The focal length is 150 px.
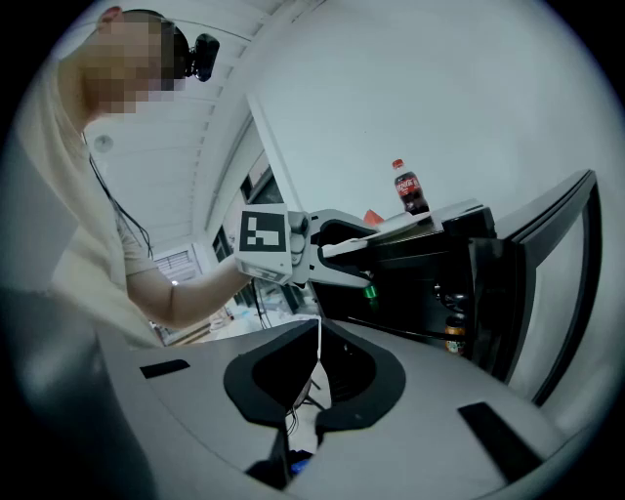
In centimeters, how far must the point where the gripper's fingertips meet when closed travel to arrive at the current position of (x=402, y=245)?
12.8

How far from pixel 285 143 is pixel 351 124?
415 millimetres

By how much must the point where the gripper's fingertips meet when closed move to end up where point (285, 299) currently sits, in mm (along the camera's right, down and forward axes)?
(-379, 531, 1556)

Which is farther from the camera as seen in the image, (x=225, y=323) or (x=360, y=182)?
(x=225, y=323)

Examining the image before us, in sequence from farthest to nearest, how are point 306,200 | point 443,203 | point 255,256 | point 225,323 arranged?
1. point 225,323
2. point 306,200
3. point 443,203
4. point 255,256

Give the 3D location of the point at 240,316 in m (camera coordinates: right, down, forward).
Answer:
(-1.300, 1.124, 2.173)

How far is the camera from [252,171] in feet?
4.585

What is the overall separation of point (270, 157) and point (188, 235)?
4208 mm

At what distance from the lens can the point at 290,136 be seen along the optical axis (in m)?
0.706

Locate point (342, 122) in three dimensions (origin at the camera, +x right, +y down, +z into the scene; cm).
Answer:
(10.5, -56.1, 52.6)

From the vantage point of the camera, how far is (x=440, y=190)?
399 mm

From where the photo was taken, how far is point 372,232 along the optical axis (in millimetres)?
222

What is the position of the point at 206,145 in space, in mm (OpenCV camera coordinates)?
(-1459, -1368, 1401)

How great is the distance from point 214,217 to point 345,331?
3276mm

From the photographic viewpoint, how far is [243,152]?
4.520 ft

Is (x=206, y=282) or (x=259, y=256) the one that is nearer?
(x=259, y=256)

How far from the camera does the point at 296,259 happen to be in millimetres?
182

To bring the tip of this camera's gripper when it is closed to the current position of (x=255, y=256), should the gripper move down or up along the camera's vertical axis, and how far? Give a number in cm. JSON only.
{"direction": "up", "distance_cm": 4.6}

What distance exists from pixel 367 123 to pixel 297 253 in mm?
627

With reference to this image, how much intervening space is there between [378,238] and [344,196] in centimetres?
48.5

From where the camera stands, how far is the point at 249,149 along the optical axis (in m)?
1.300

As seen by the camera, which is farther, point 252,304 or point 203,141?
point 252,304

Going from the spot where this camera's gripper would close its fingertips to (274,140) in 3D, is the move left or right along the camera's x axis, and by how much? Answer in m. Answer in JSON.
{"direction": "left", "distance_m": 0.269}

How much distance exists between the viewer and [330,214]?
221 mm

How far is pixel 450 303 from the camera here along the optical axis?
0.152 meters

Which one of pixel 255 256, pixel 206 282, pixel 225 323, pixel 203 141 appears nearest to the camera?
pixel 255 256

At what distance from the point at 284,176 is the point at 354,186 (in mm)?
438
